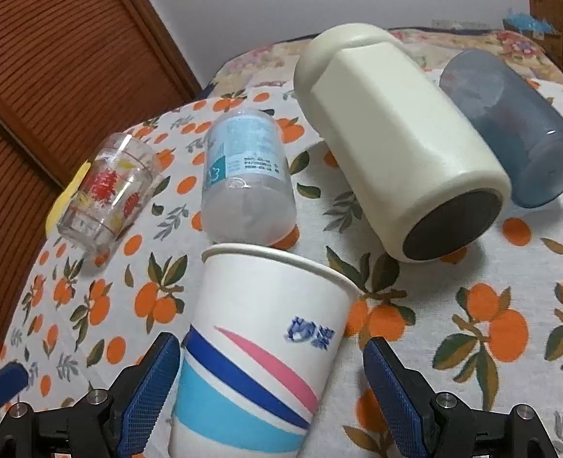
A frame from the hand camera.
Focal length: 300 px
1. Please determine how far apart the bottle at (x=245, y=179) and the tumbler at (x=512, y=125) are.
151 mm
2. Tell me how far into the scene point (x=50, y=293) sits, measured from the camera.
242 mm
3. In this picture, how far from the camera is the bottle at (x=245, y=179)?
149 mm
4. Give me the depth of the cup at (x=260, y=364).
87 mm
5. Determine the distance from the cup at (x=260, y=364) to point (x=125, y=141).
235 mm
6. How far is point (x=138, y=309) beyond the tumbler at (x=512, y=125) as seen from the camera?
69 mm
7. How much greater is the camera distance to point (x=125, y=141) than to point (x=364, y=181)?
109 mm
